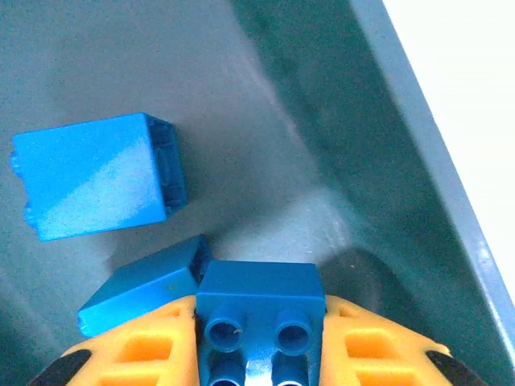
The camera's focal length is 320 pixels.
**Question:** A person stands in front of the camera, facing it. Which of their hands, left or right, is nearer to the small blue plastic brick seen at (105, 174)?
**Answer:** Right

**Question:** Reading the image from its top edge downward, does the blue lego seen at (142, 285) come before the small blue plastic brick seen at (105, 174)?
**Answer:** No

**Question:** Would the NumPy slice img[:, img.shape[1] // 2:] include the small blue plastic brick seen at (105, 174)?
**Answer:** No

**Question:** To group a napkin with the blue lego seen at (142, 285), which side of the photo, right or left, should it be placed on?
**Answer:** Left

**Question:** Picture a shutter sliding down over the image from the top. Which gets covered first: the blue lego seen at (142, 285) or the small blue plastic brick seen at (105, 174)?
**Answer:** The small blue plastic brick

